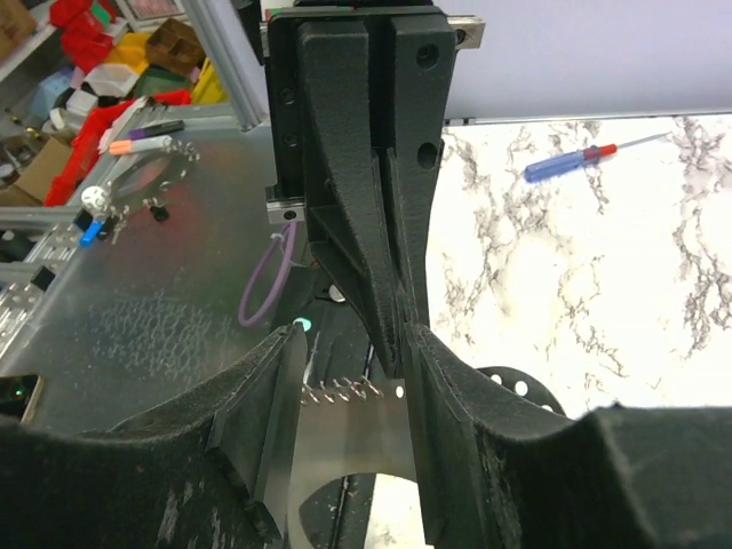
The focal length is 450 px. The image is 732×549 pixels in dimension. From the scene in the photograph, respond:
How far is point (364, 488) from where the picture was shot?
16.58 inches

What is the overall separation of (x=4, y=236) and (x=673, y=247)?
992mm

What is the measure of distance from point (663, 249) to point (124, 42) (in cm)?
249.5

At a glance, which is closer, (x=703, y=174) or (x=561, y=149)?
(x=703, y=174)

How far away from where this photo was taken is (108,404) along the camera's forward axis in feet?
1.725

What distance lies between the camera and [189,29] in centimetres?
216.9

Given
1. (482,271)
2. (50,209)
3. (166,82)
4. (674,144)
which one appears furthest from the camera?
(166,82)

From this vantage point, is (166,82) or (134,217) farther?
(166,82)

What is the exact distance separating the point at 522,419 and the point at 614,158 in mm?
630

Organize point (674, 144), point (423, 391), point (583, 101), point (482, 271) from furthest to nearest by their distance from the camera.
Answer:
1. point (583, 101)
2. point (674, 144)
3. point (482, 271)
4. point (423, 391)

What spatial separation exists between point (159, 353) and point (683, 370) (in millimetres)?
575

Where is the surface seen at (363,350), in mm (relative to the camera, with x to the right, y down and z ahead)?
(-7, 81, 503)

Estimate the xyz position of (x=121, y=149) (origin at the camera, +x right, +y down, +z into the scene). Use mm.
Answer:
(-460, -238, 824)

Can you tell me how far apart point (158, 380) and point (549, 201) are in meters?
0.531

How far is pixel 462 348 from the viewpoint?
0.480 m

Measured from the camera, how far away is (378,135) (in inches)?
6.34

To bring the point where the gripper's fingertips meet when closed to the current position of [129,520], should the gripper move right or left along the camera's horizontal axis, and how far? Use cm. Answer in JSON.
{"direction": "left", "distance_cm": 2.0}

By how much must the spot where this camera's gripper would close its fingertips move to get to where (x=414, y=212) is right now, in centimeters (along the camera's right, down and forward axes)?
(2.2, -4.3, 1.3)

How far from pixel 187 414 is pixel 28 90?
8.321 feet

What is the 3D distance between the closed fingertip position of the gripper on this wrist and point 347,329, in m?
0.375

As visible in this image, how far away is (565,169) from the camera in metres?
0.592

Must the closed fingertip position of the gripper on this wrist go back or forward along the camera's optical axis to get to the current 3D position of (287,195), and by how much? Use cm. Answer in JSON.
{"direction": "forward", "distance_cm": 5.6}

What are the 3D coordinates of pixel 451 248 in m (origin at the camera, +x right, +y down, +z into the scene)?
(0.102, -0.036, 0.560)

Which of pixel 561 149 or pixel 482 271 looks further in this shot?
pixel 561 149

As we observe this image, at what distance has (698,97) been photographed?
0.646 meters

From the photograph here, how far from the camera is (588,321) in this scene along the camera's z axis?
1.535ft

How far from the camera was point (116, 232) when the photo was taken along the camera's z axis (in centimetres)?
70.5
